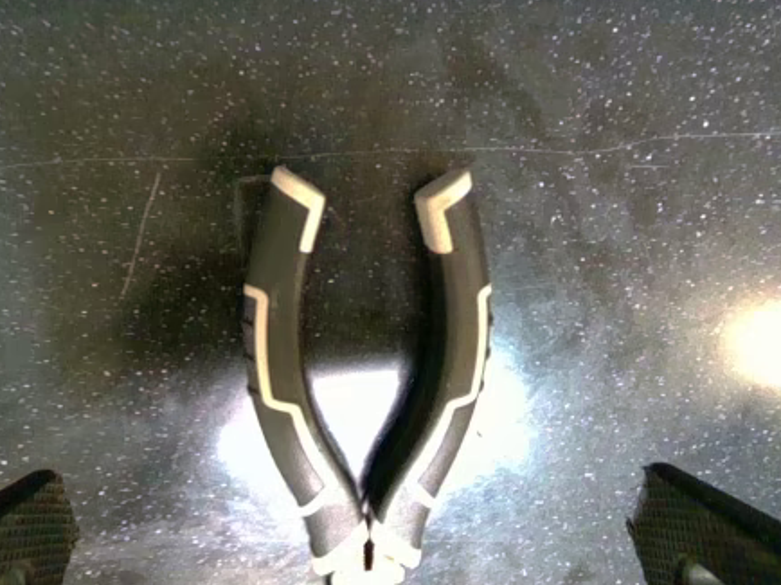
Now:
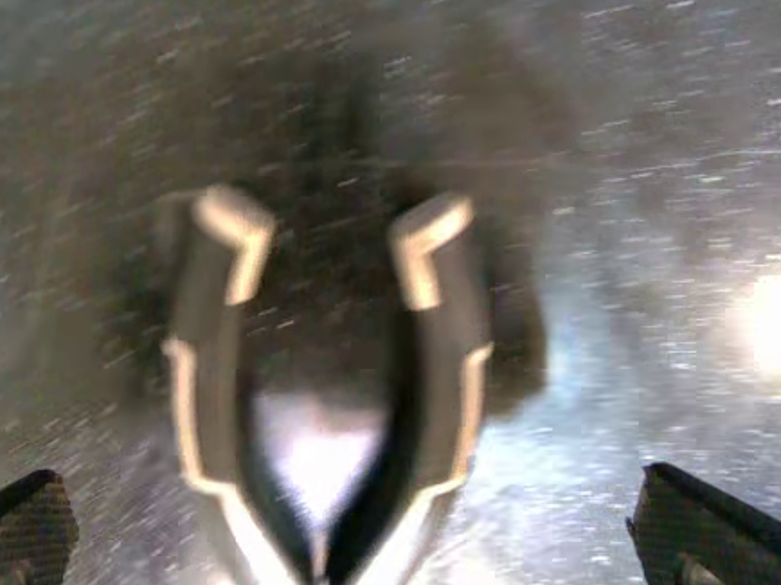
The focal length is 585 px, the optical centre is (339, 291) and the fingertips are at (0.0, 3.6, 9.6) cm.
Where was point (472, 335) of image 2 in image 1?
[480, 277]
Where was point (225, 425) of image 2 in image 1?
[292, 354]
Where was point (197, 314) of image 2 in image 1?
[272, 261]
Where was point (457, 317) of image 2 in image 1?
[470, 262]
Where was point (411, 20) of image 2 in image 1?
[421, 44]
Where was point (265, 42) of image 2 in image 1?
[315, 61]
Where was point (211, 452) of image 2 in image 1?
[279, 378]
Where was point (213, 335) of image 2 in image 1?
[284, 279]
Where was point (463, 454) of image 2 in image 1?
[477, 374]
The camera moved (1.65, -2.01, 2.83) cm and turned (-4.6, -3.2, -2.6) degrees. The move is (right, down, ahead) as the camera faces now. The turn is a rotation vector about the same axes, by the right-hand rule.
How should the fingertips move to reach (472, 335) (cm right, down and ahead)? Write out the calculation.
Same point in image 1: (480, 277)
Lens distortion: small
Without the rotation = (480, 277) rotated by (4.6, 3.2, 2.6) degrees = (517, 237)
Shift in y = 237 - 335 = -98 px
Pixels from centre = 237 - 291 = -54 px
Depth = (focal length * move down - pixels from centre * move ahead) / shift = (585 * (-2.01) - (-54) * 2.83) / (-98) = (-1175.85 - (-152.82)) / (-98) = -1023.03 / (-98) = 10.4 cm
Right of the camera = (x - centre x) * depth / focal length = (472 - 339) * 10.4 / 585 = 2.4 cm
Down from the camera = (y - centre y) * depth / focal length = (335 - 291) * 10.4 / 585 = 0.8 cm
From the fingertips = (right, down, depth) - fingertips = (2.4, 0.8, 10.4) - (0.0, 3.6, 9.6) = (2.4, -2.8, 0.8) cm
Between the fingers? no
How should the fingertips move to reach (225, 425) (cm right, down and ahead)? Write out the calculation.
Same point in image 1: (292, 354)
Lens distortion: small
Without the rotation = (292, 354) rotated by (4.6, 3.2, 2.6) degrees = (323, 305)
Shift in y = 305 - 425 = -120 px
Pixels from centre = 305 - 291 = 14 px
Depth = (focal length * move down - pixels from centre * move ahead) / shift = (585 * (-2.01) - 14 * 2.83) / (-120) = (-1175.85 - 39.62) / (-120) = -1215.47 / (-120) = 10.1 cm
Right of the camera = (x - centre x) * depth / focal length = (225 - 339) * 10.1 / 585 = -2.0 cm
Down from the camera = (y - centre y) * depth / focal length = (425 - 291) * 10.1 / 585 = 2.3 cm
From the fingertips = (right, down, depth) - fingertips = (-2.0, 2.3, 10.1) - (0.0, 3.6, 9.6) = (-2.0, -1.3, 0.5) cm
Between the fingers? maybe
